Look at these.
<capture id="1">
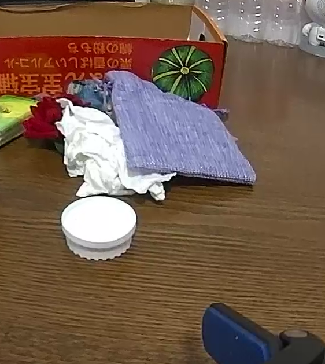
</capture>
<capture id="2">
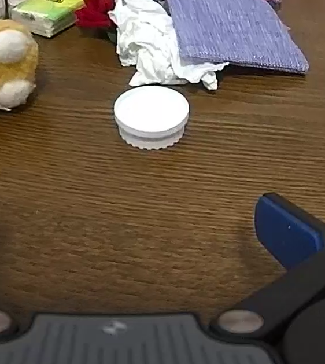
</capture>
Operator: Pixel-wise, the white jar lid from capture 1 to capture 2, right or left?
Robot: right
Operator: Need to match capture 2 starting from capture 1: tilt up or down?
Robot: down
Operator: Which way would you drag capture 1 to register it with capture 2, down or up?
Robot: up
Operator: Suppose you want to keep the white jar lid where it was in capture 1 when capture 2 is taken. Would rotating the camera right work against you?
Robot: no
